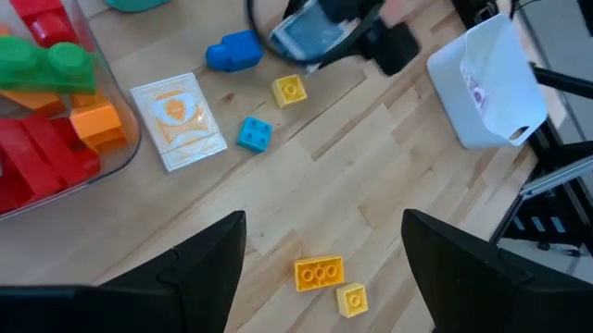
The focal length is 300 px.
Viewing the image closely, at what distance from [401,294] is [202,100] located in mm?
377

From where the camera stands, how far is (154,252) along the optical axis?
0.304 meters

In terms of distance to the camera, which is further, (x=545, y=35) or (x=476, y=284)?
(x=545, y=35)

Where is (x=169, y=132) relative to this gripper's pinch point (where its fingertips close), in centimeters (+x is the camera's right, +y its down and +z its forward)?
(-14.3, -5.6, 19.5)

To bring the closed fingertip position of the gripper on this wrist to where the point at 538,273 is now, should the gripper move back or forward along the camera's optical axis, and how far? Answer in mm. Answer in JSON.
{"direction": "back", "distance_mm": 48}

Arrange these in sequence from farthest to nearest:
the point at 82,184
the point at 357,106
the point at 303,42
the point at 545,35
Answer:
the point at 545,35
the point at 357,106
the point at 303,42
the point at 82,184

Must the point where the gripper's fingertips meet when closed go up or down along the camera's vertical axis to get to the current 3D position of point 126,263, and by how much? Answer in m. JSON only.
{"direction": "down", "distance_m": 0.073}

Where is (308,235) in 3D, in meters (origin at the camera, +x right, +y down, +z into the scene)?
(0.011, 0.084, 0.380)

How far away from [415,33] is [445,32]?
78mm

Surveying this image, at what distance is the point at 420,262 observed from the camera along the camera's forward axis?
0.307 feet

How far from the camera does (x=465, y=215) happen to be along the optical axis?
20.08 inches

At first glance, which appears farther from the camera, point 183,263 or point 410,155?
point 410,155

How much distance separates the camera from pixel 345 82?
43.1 cm

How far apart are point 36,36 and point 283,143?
248 mm

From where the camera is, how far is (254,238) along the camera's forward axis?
35.0cm

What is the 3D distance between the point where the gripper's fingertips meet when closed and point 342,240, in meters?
0.305

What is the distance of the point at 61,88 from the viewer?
24.5 cm

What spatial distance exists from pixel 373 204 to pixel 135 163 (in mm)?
306

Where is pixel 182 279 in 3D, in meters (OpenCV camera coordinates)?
(-0.024, 0.022, 0.061)

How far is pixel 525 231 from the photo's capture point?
745 millimetres

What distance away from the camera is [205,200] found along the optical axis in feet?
1.087

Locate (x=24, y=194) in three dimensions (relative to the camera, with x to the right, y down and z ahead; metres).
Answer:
(-0.214, 0.020, 0.231)

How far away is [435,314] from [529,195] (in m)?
0.651

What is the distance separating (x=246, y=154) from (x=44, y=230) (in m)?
0.204

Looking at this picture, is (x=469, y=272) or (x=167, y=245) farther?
(x=167, y=245)

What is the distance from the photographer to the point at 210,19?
1.169ft

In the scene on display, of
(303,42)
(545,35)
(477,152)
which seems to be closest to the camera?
(303,42)
